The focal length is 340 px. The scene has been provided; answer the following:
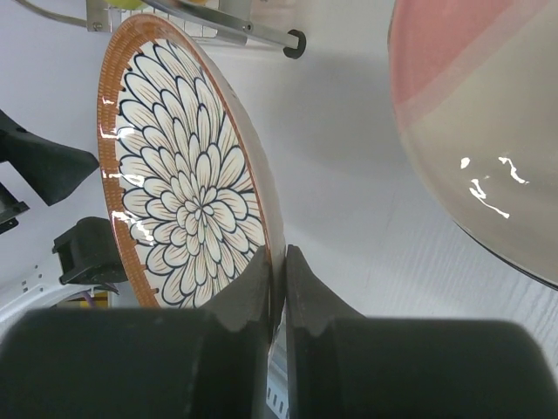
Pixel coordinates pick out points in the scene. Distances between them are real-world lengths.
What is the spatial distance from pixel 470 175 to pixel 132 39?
188mm

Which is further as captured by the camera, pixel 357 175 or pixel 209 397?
pixel 357 175

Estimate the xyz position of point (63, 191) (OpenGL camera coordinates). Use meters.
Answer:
(-0.191, 0.020, -0.296)

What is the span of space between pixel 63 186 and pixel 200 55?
224mm

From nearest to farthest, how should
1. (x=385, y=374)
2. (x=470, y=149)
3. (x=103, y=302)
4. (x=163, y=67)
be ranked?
(x=385, y=374), (x=470, y=149), (x=163, y=67), (x=103, y=302)

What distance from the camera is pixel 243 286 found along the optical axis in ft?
0.310

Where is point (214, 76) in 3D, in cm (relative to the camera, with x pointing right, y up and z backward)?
(-2.6, 5.3, -13.1)

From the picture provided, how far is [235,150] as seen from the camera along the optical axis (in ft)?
0.572

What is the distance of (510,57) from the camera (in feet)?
0.463

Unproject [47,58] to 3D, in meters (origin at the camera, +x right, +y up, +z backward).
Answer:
(-0.417, 0.280, -0.602)

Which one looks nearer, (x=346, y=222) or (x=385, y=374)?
(x=385, y=374)

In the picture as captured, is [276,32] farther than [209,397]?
Yes

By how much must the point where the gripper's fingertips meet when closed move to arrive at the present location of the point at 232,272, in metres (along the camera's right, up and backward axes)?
(-0.027, -0.017, -0.050)

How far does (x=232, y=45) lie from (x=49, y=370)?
0.404 meters

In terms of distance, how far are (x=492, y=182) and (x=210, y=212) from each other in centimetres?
14.9

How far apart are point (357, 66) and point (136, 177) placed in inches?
7.48

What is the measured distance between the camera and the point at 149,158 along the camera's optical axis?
23.9cm

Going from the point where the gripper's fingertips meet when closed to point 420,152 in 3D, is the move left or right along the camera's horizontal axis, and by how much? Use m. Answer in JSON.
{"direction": "right", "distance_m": 0.070}

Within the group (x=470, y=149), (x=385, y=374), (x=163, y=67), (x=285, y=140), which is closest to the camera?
(x=385, y=374)

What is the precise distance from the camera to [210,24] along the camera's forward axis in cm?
24.9

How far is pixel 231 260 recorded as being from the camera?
19.9cm

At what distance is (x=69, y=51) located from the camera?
24.37 inches

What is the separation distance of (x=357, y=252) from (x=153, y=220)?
16.6 cm

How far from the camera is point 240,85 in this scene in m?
0.377

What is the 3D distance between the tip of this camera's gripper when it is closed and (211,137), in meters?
0.079

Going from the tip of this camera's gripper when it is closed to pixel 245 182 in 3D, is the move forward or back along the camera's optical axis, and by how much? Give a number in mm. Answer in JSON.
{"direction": "forward", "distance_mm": 27}

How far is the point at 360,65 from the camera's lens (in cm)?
26.3
